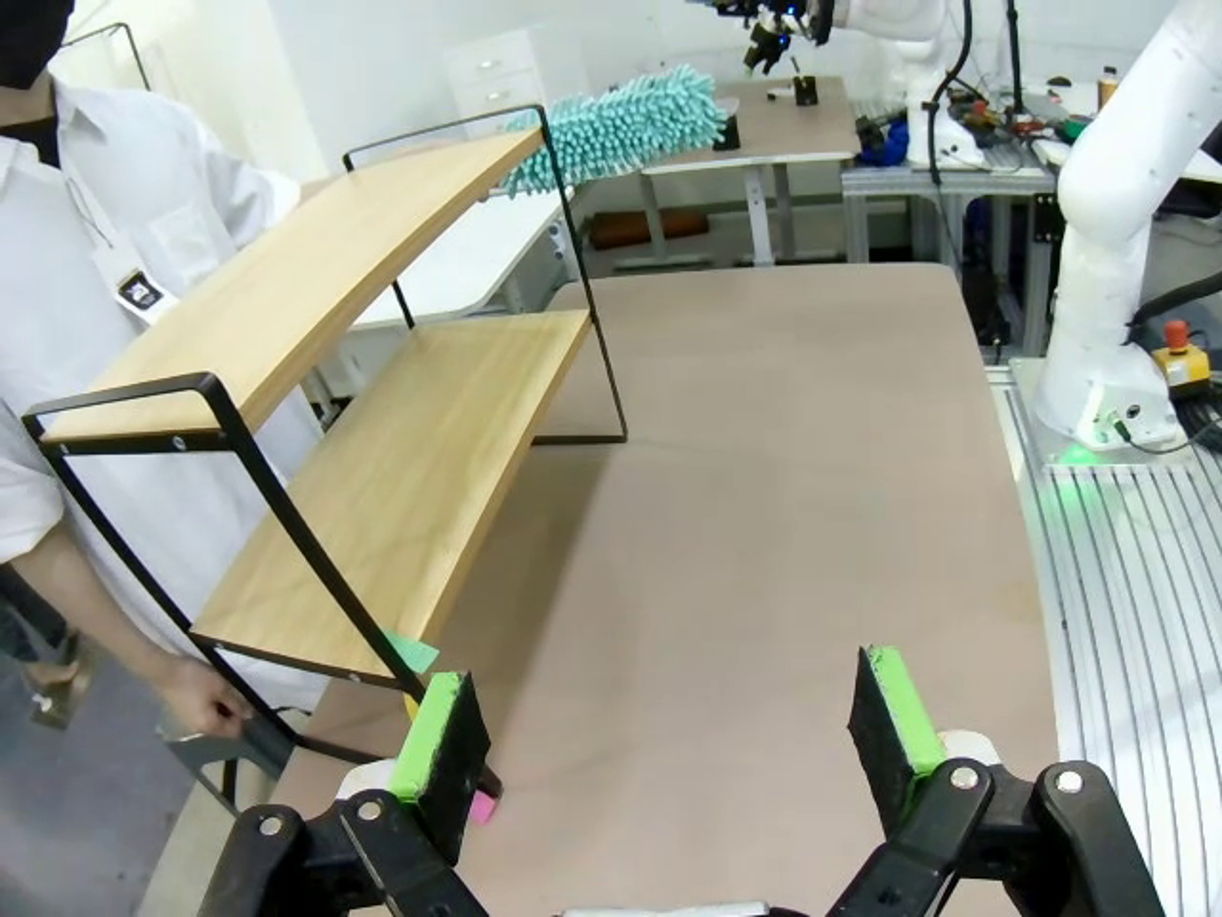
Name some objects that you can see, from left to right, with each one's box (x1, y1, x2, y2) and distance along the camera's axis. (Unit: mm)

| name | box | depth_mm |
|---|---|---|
| wooden two-tier shelf | [25, 120, 626, 747] | 455 |
| white ID badge | [94, 237, 179, 325] | 510 |
| white table | [353, 193, 567, 331] | 1230 |
| white drawer cabinet | [447, 25, 590, 118] | 1744 |
| pink object | [470, 791, 498, 825] | 458 |
| white table | [619, 76, 859, 269] | 1833 |
| red emergency stop button | [1165, 319, 1190, 353] | 730 |

